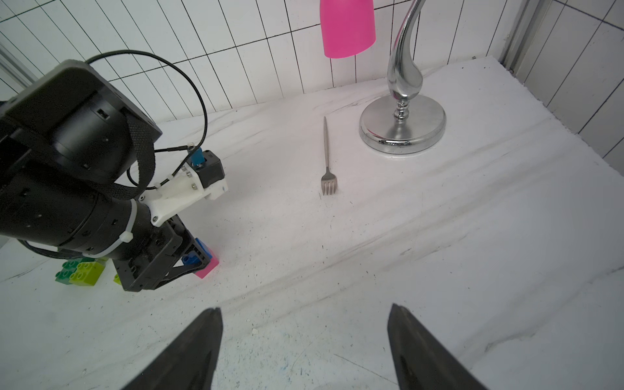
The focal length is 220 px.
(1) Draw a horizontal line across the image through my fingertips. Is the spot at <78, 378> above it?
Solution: No.
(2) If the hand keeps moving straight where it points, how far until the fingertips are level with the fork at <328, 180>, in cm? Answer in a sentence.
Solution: Only counting the approach direction, the fork at <328, 180> is forward of the fingertip plane by 28.1 cm.
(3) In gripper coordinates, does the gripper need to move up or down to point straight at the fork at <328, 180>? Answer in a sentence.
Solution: For pointing at the fork at <328, 180>, the required vertical shift in the gripper's own frame is down.
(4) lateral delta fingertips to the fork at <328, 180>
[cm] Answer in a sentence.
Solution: In the left-right direction, the fork at <328, 180> is displaced from the claw by 3.9 cm to the right.
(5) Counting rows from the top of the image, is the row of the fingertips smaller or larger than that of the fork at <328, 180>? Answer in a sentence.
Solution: The row number is larger for the fingertips.
